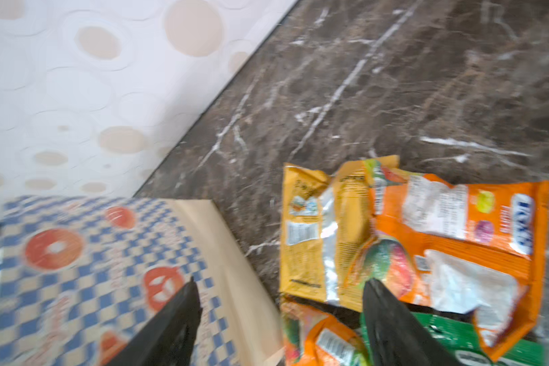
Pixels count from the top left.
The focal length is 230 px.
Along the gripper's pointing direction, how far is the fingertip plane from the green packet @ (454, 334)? Around 5.2 centimeters
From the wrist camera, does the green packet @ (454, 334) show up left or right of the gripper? Right
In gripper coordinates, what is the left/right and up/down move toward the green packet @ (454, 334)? Right: 14.9 centimeters; down: 12.3 centimeters
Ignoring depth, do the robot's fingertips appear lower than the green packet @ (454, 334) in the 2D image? No
